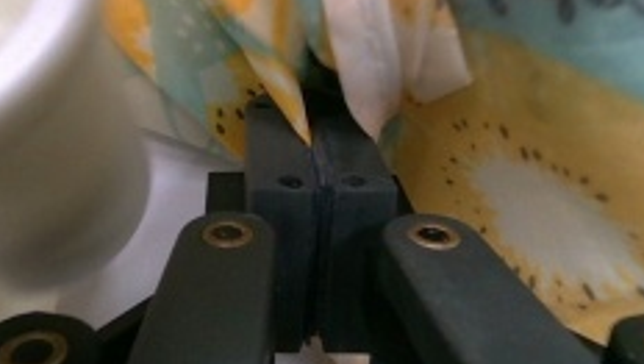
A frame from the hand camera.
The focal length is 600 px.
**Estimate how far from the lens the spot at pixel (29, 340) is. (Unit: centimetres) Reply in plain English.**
The spot at pixel (29, 340) is at a depth of 5.9 centimetres.

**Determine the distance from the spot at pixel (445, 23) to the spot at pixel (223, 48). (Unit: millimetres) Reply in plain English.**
Measured point to point, the spot at pixel (445, 23) and the spot at pixel (223, 48) are 41 millimetres apart.

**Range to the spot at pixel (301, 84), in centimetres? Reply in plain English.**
The depth of the spot at pixel (301, 84) is 10.4 centimetres.

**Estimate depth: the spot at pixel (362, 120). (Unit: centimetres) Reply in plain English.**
The spot at pixel (362, 120) lies at roughly 10.0 centimetres from the camera.

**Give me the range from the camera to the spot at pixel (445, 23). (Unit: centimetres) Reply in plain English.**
The distance from the camera to the spot at pixel (445, 23) is 9.5 centimetres.

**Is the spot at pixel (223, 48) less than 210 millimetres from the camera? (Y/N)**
Y

